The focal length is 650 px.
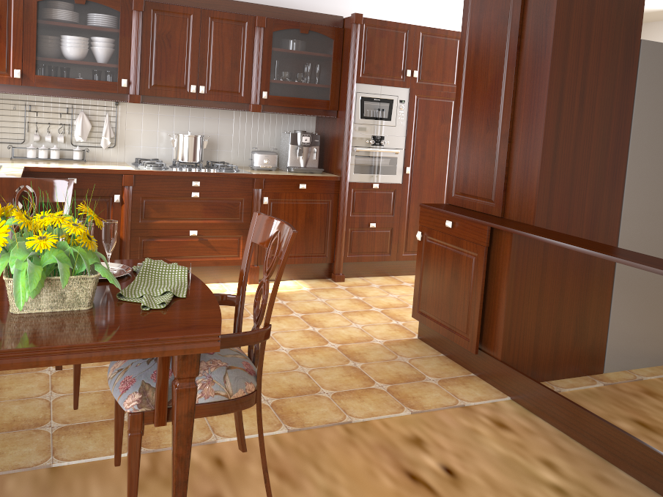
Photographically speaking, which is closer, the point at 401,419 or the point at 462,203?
the point at 401,419

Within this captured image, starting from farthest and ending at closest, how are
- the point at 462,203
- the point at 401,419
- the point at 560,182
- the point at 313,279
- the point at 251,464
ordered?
the point at 313,279 > the point at 462,203 > the point at 560,182 > the point at 401,419 > the point at 251,464

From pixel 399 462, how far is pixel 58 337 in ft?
4.97

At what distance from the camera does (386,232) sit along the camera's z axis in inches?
205

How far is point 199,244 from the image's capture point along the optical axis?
182 inches

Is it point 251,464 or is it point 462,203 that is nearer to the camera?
point 251,464

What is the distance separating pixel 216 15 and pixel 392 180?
6.03ft

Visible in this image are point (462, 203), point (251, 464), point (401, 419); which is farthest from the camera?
point (462, 203)

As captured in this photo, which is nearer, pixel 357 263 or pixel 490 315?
pixel 490 315

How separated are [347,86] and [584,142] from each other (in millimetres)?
2110

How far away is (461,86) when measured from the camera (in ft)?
11.7

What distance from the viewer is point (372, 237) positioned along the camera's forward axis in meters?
5.16

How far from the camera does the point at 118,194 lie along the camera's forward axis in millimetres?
4326

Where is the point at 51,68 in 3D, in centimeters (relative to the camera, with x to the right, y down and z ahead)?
(-180, -116, 411)

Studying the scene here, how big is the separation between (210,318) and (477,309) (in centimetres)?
197

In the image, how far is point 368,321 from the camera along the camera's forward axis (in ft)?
13.4

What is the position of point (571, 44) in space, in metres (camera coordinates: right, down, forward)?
(1.14, -0.97, 2.97)

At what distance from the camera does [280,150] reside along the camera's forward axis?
16.8 feet

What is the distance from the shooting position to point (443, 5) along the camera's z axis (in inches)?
222

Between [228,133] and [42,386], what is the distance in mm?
2705

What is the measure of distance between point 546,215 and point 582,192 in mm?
250

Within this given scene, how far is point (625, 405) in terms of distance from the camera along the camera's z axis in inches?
123

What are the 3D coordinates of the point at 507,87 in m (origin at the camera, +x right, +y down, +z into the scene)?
(0.89, -0.81, 3.20)
